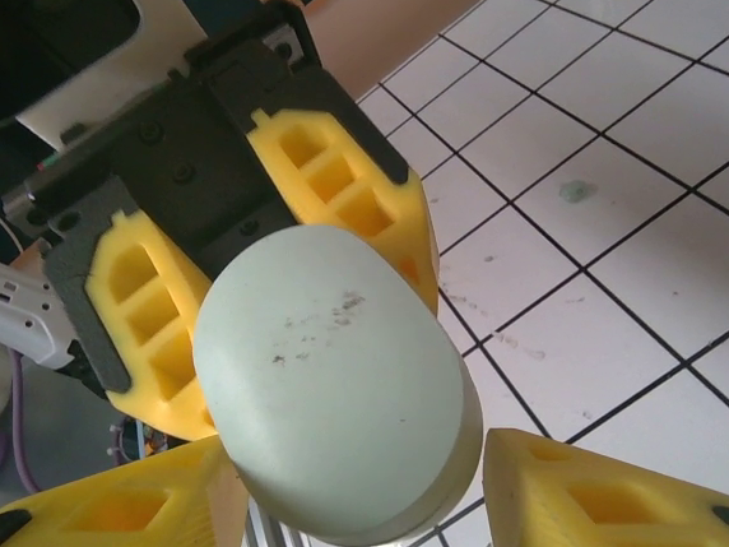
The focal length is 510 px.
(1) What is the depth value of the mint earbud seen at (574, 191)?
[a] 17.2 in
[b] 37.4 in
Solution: [a]
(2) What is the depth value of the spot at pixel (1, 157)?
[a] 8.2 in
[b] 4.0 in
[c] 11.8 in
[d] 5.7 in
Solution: [a]
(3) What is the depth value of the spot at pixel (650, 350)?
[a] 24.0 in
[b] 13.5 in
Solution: [b]
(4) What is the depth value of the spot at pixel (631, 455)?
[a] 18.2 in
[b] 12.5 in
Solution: [b]
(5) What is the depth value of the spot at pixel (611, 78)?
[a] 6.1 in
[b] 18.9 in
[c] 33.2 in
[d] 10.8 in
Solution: [b]
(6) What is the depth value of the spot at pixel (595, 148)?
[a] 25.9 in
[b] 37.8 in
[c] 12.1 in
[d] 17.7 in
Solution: [d]
